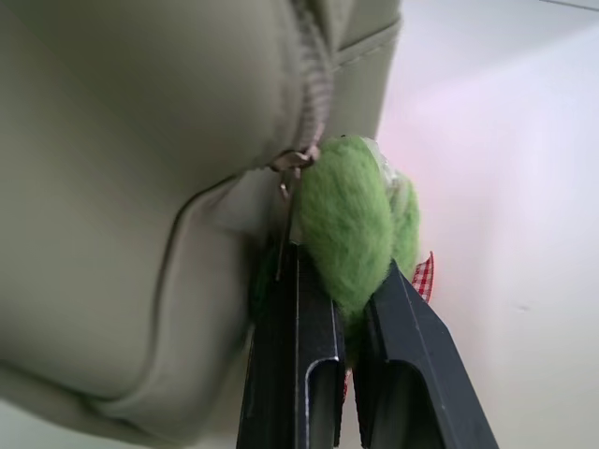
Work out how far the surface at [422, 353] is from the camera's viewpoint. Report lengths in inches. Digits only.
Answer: 2
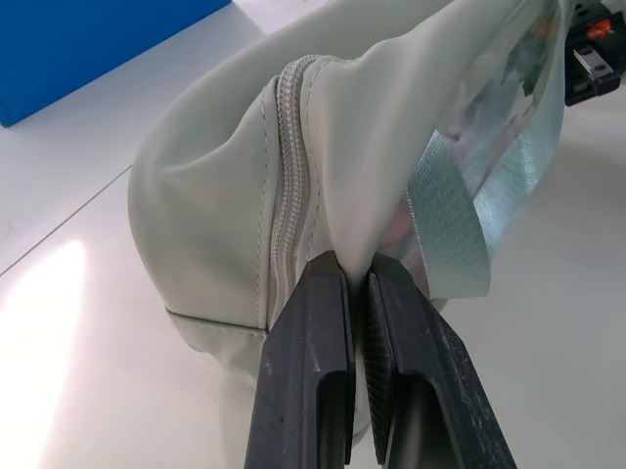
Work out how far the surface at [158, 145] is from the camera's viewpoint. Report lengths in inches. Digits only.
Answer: 4
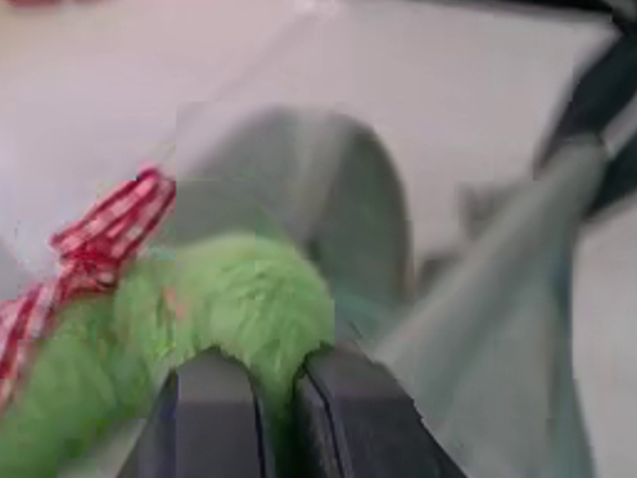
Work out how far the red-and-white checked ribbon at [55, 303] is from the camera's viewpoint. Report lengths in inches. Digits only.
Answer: 4
